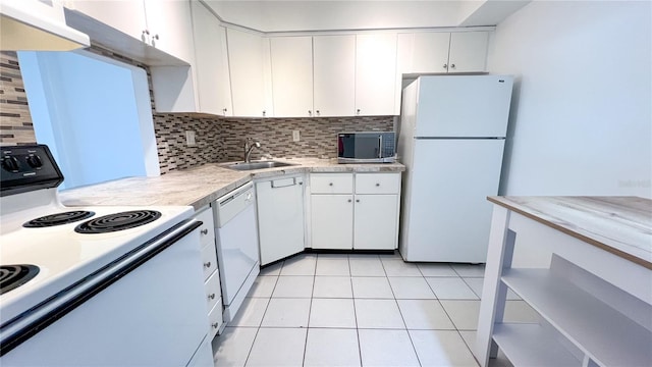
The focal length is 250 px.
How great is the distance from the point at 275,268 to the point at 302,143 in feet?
4.35

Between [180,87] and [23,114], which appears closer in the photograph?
[23,114]

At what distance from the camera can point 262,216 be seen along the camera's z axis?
6.61ft

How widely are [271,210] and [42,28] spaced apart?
1.56 m

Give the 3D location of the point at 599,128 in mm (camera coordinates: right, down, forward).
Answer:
(1427, -284, 1295)

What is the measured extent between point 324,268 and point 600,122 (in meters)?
2.01

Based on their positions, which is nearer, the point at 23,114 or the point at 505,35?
the point at 23,114

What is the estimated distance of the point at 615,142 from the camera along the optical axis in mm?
1222

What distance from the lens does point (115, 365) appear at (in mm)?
629

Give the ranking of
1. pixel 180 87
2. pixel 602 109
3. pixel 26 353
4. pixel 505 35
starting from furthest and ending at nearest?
pixel 505 35, pixel 180 87, pixel 602 109, pixel 26 353

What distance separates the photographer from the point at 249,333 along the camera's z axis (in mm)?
1510

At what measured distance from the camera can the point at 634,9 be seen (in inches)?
44.8

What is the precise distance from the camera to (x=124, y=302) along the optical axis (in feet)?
2.19

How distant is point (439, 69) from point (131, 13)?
2.29 m

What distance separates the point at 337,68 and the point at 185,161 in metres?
1.59

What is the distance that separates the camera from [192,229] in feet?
3.17

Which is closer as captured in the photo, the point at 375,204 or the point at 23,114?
the point at 23,114

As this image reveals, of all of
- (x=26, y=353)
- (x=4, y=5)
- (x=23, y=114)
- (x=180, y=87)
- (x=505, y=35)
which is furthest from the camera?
(x=505, y=35)

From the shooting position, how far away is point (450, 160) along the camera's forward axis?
6.53 feet

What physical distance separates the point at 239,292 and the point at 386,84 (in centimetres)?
212

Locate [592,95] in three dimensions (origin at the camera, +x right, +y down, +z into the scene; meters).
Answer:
(1.43, -0.47, 1.33)

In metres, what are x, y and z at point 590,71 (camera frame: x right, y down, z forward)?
(1.43, -0.60, 1.34)

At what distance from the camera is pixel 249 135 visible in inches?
106
